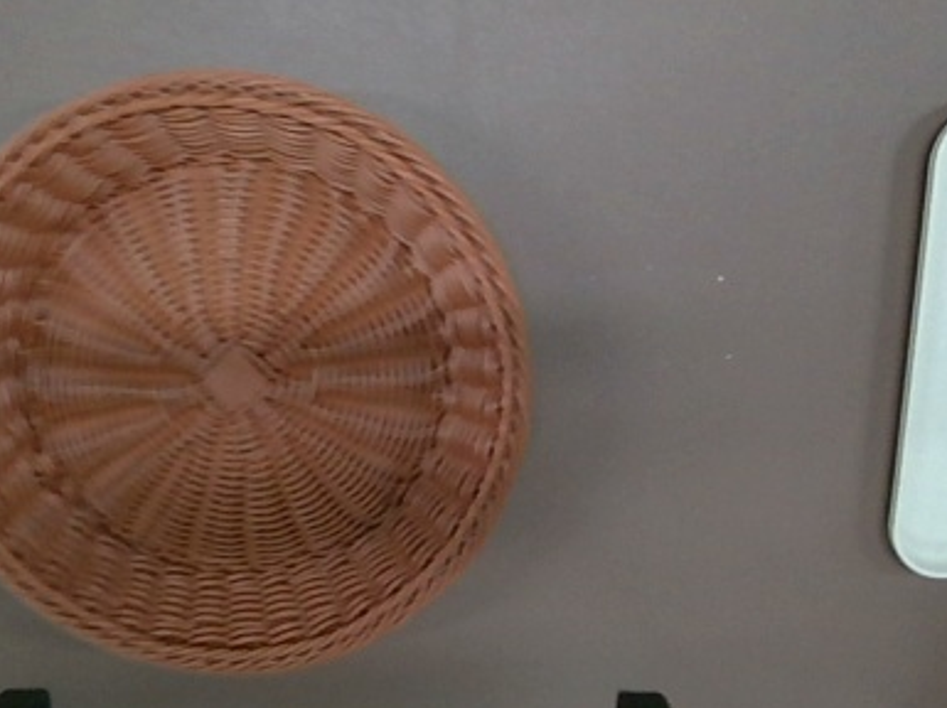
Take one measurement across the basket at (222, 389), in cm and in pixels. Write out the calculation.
Physical size ~ 28.8 cm
Edges: (218, 72), (218, 669)
Size in the image = 669 - 72 = 597 px
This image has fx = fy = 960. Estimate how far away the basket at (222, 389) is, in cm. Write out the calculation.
Distance = focal length * physical size / size in the image = 960 * 28.8 / 597 = 46.3 cm
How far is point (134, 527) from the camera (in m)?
0.510
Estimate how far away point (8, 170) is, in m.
0.423
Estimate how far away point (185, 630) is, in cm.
49.0
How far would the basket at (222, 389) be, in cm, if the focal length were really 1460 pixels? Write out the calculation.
Distance = focal length * physical size / size in the image = 1460 * 28.8 / 597 = 70.4 cm
